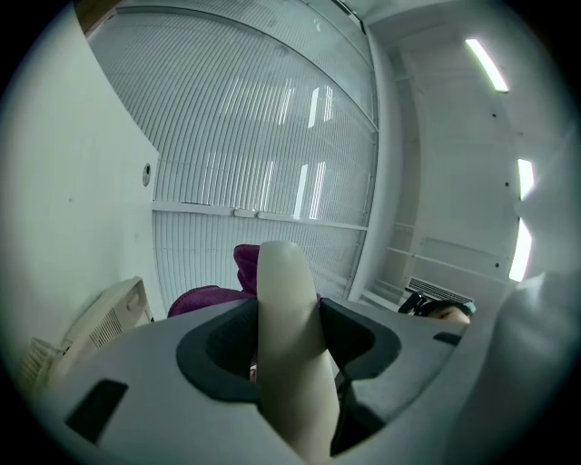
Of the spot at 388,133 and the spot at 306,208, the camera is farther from the spot at 388,133.
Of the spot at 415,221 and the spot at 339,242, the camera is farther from the spot at 415,221.
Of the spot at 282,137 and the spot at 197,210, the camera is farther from the spot at 282,137.
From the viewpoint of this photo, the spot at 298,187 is 74 cm away.
